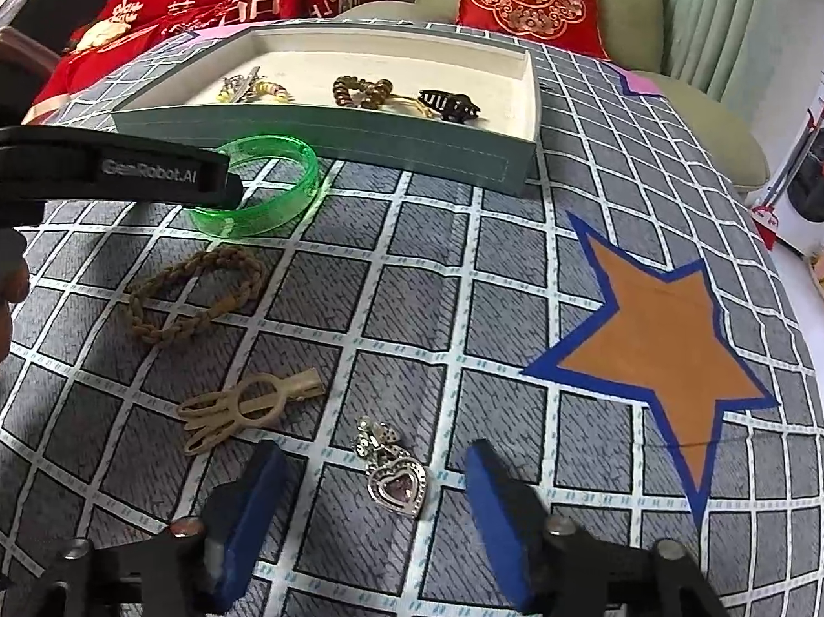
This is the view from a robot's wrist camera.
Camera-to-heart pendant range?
4.7in

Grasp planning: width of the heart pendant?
0.7in

